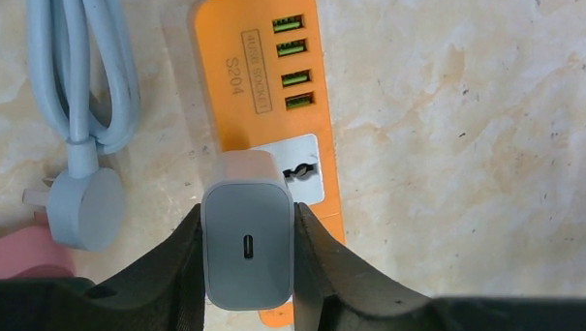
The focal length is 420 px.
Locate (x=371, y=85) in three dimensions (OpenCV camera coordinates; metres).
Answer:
(0.040, -0.041, 0.219)

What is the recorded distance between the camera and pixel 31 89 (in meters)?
0.161

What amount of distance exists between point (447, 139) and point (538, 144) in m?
0.065

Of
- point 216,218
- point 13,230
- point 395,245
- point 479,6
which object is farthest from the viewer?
point 395,245

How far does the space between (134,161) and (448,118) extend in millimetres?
170

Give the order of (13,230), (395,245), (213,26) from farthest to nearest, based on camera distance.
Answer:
(395,245)
(13,230)
(213,26)

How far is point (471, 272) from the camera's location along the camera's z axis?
28.6 cm

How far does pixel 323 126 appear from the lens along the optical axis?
18.4 cm

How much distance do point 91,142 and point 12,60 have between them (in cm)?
5.0

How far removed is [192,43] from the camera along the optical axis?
0.183 m

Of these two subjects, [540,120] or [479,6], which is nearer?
[479,6]

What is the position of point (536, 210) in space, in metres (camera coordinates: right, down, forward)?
(0.156, 0.029, 0.285)

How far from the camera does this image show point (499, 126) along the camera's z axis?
0.253 metres

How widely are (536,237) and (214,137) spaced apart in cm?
22.7

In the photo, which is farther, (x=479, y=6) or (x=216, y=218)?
(x=479, y=6)

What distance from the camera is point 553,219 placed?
292 mm

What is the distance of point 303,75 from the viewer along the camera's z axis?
176 mm

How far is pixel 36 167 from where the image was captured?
0.179 m

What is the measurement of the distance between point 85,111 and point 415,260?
0.207 metres

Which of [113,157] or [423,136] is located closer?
[113,157]

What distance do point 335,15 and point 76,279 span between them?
0.166m

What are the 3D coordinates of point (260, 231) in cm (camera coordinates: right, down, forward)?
(-1.0, 2.0, 12.4)

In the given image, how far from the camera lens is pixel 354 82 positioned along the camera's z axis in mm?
215
